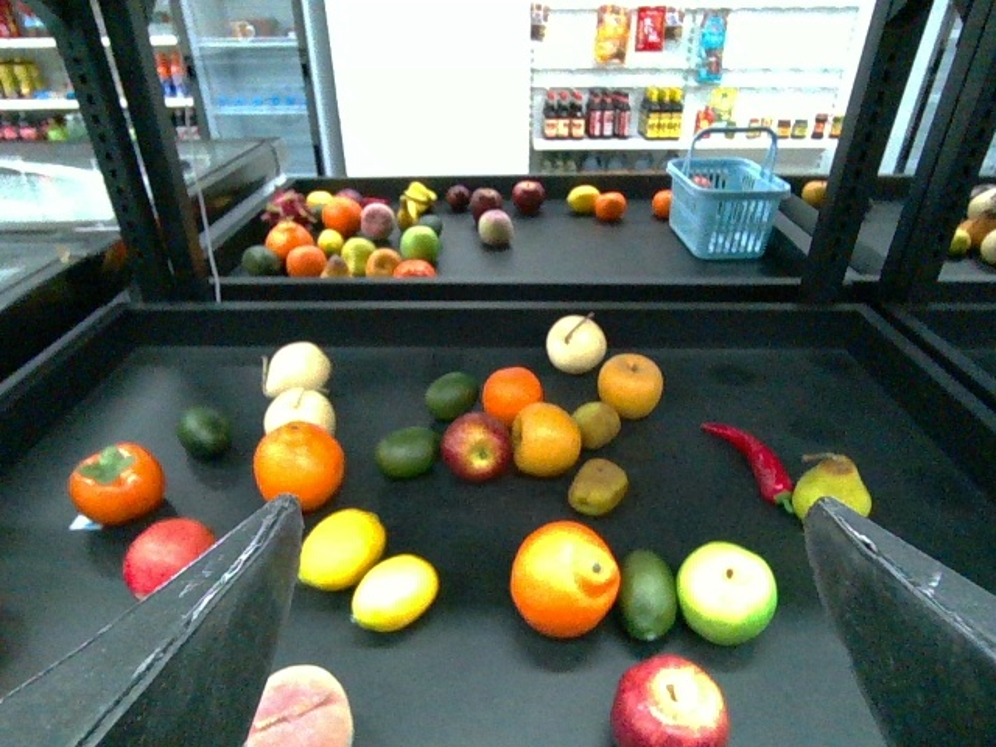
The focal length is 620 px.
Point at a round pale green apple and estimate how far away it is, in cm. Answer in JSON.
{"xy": [724, 590], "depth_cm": 51.4}
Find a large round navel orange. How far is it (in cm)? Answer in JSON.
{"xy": [564, 579], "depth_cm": 50.7}
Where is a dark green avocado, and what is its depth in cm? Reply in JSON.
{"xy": [648, 593], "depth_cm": 53.1}
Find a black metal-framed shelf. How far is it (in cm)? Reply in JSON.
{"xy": [872, 389], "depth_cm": 87.6}
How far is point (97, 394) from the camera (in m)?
0.887
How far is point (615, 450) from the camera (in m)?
0.767
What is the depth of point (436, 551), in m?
0.633
